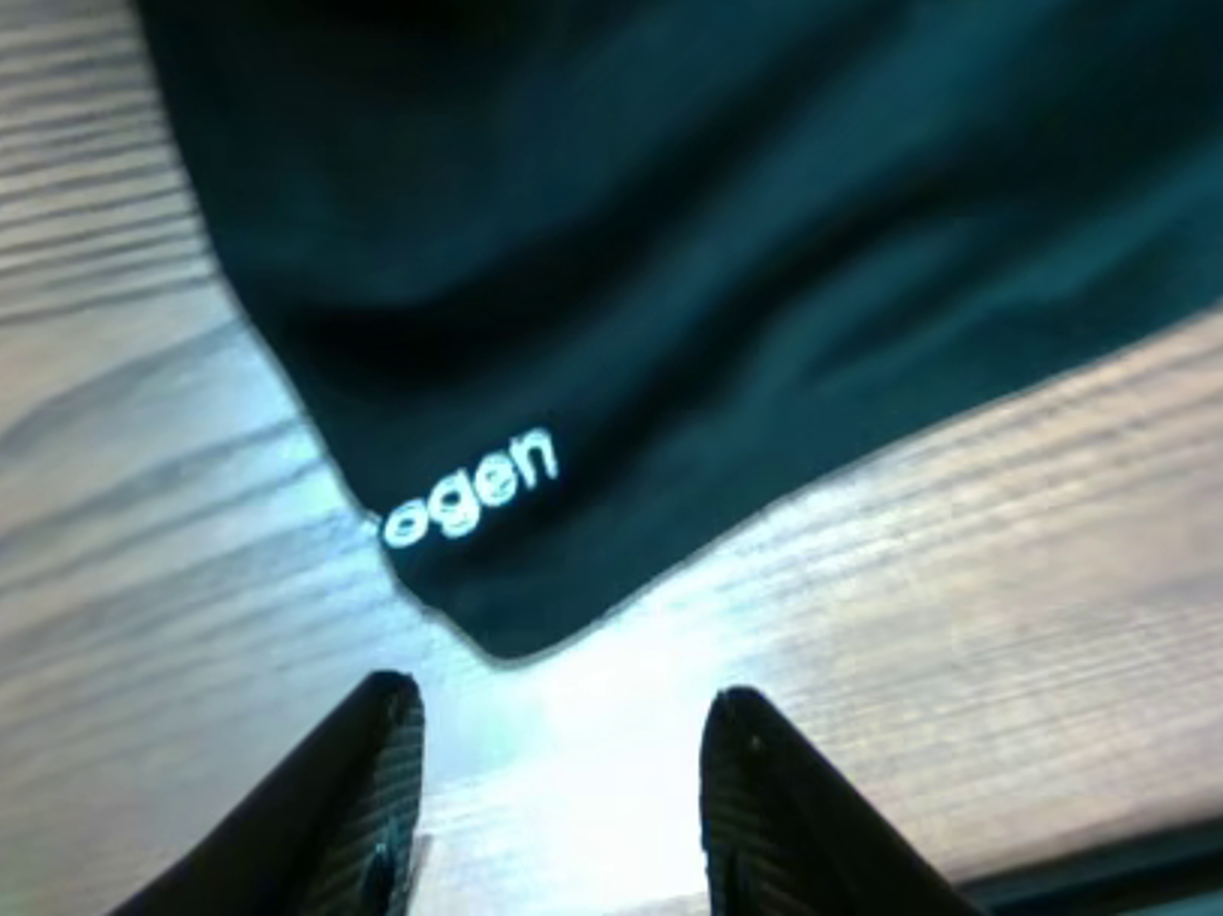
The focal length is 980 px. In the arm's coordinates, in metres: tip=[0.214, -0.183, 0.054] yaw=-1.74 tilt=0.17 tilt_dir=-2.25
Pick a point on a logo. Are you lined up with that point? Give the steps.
Logo: at (483, 489)
Spot straight below the gripper: (503, 392)
Gap right in the picture ≈ -0.003 m
Gap up in the picture ≈ -0.020 m
Picture right, in the arm's axes = (cos(yaw), sin(yaw)) = (cos(-1.74), sin(-1.74)) = (-0.168, -0.986)
Picture up, in the arm's axes = (-sin(yaw), cos(yaw)) = (0.986, -0.168)
Move = gap right · picture right + gap up · picture up = -0.003 · (-0.168, -0.986) + (-0.020) · (0.986, -0.168) = (-0.019, 0.006) m
Goal = tip + move = (0.214, -0.183) + (-0.019, 0.006) = (0.195, -0.177) m
Distance to move = √((-0.019)² + 0.006²) = 0.01992 m
Lined up (within 0.02 m)? 0.01992 < 0.02, so yes
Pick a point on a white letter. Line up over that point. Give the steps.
White letter: at (408, 522)
Spot straight below the gripper: (503, 392)
Gap right in the picture ≈ -0.016 m
Gap up in the picture ≈ -0.026 m
Picture right, in the arm's axes = (cos(yaw), sin(yaw)) = (cos(-1.74), sin(-1.74)) = (-0.168, -0.986)
Picture up, in the arm's axes = (-sin(yaw), cos(yaw)) = (0.986, -0.168)
Move = gap right · picture right + gap up · picture up = -0.016 · (-0.168, -0.986) + (-0.026) · (0.986, -0.168) = (-0.023, 0.020) m
Goal = tip + move = (0.214, -0.183) + (-0.023, 0.020) = (0.191, -0.163) m
Distance to move = √((-0.023)² + 0.020²) = 0.030 m
Lined up to begin with (within 0.02 m)? 0.030 ≥ 0.02, so no
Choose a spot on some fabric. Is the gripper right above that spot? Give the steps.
Fabric: at (724, 137)
Spot straight below the gripper: (503, 392)
Gap right in the picture ≈ 0.030 m
Gap up in the picture ≈ 0.039 m
Picture right, in the arm's axes = (cos(yaw), sin(yaw)) = (cos(-1.74), sin(-1.74)) = (-0.168, -0.986)
Picture up, in the arm's axes = (-sin(yaw), cos(yaw)) = (0.986, -0.168)
Move = gap right · picture right + gap up · picture up = 0.030 · (-0.168, -0.986) + 0.039 · (0.986, -0.168) = (0.033, -0.036) m
Goal = tip + move = (0.214, -0.183) + (0.033, -0.036) = (0.247, -0.219) m
Distance to move = √(0.033² + (-0.036)²) = 0.049 m
Lined up (within 0.02 m)? 0.049 ≥ 0.02, so no
